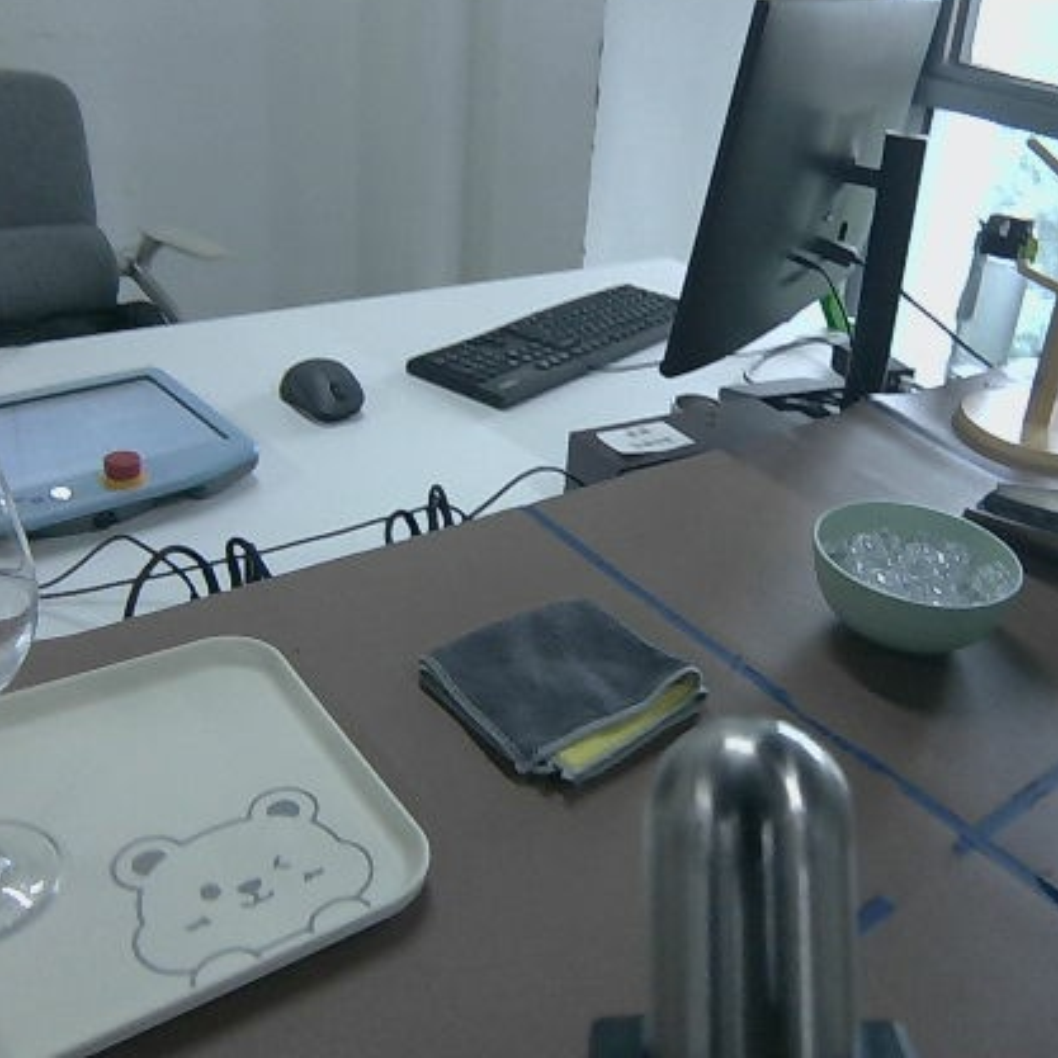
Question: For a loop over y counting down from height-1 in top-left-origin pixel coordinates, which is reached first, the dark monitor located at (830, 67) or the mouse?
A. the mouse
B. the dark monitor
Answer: A.

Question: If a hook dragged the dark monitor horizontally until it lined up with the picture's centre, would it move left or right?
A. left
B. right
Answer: A.

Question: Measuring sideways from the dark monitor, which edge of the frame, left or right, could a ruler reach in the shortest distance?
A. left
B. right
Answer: B.

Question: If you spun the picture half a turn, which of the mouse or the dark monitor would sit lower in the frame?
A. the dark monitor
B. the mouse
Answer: A.

